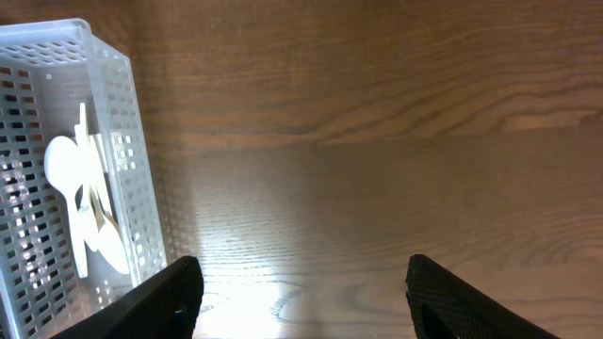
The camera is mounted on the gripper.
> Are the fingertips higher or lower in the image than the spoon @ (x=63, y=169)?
lower
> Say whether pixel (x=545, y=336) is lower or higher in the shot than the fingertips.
lower
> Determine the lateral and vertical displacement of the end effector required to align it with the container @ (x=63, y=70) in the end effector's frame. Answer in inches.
left: 10.3 inches, up: 1.2 inches
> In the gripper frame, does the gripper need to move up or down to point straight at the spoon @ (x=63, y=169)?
down
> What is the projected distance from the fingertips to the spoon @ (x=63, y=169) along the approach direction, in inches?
9.3 inches
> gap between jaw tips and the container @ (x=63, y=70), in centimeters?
38.1 centimeters
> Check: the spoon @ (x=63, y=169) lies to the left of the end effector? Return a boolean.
true
